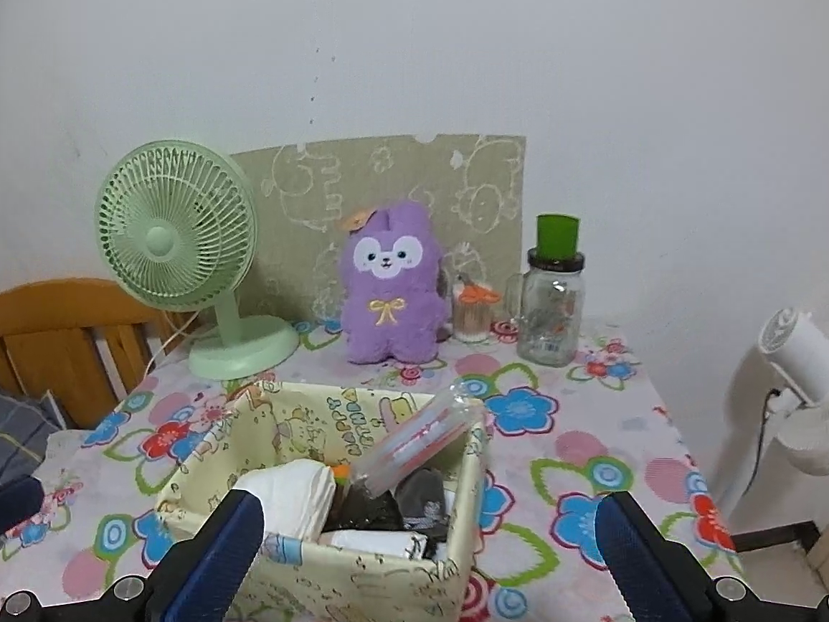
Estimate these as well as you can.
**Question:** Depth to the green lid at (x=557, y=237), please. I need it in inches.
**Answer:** Estimated at 18.8 in.

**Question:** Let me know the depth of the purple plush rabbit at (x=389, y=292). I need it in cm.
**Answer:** The camera is 54.2 cm from the purple plush rabbit at (x=389, y=292).

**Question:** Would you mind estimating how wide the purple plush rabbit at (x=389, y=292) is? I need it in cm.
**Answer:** I'd say 12.3 cm.

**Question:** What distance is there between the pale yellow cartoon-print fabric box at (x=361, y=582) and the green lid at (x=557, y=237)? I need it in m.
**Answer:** Best guess: 0.418 m.

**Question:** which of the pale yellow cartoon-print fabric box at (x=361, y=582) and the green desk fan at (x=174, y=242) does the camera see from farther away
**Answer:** Looks like the green desk fan.

